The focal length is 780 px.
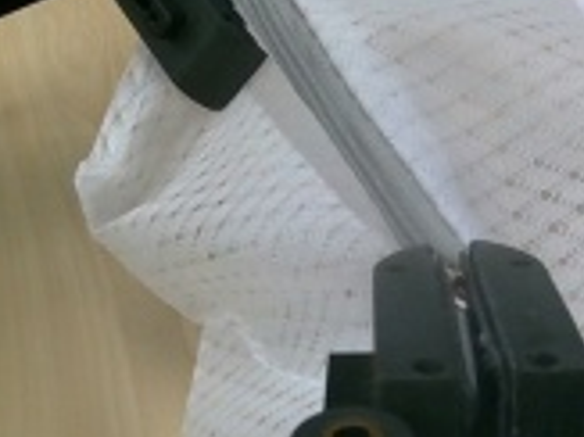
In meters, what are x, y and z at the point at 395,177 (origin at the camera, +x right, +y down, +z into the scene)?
(0.017, -0.007, 0.126)

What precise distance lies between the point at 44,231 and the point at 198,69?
0.515ft

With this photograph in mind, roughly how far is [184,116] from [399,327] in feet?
0.37

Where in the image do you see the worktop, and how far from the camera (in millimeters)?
(26, 374), 244 millimeters

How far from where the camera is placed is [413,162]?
12.8 cm

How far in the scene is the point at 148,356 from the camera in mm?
231

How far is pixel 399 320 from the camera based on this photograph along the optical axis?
0.276ft

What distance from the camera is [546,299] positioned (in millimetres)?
86

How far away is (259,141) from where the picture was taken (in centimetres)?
17.4

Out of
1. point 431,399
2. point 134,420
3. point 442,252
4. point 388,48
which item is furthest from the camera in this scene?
point 134,420

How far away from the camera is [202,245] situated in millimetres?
185

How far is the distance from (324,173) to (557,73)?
0.06 m

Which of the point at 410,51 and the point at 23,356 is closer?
the point at 410,51

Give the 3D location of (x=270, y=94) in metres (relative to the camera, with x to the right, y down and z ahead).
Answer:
(-0.004, -0.026, 0.170)

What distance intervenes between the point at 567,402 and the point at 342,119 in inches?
2.89

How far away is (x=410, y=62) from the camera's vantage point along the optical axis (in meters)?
0.15

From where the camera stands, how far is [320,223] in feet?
0.54

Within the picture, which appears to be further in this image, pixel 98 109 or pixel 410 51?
pixel 98 109
